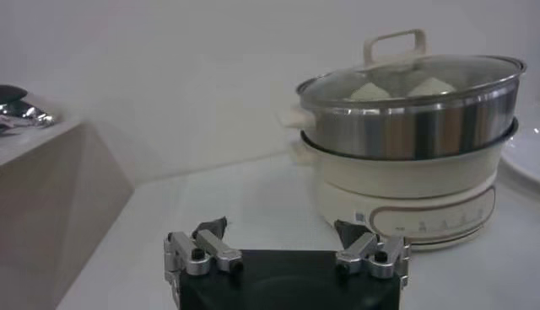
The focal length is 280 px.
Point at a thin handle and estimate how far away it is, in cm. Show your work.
Location: (420, 47)
Endpoints: (363, 54), (425, 40)
Apparent size = √((425 - 363)² + (54 - 40)²) = 64 px
Actual size ≈ 15.8 cm
Distance = focal length · actual size / apparent size = 280 · 15.8 / 64 = 69.1 cm
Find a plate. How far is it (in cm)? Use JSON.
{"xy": [521, 150], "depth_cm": 54.2}
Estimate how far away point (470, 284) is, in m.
0.323
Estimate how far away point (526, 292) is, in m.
0.306
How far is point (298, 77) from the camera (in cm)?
67.9
